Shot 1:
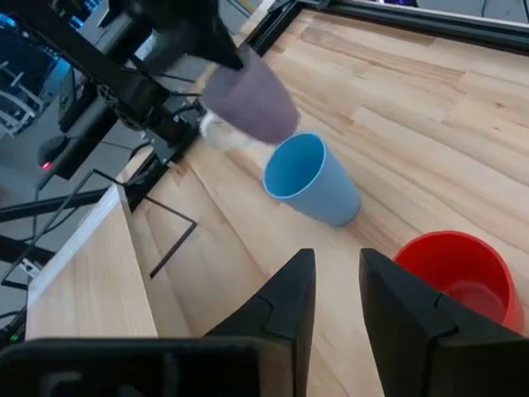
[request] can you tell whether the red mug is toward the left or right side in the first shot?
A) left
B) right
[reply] B
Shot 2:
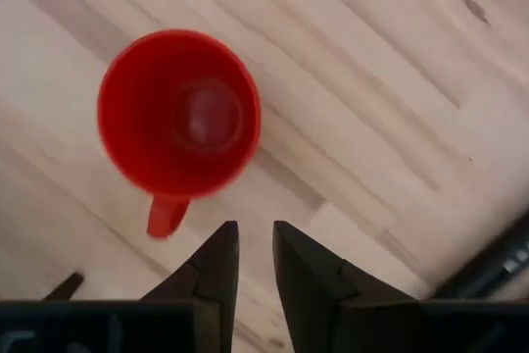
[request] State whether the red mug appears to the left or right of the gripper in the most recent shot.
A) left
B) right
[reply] A
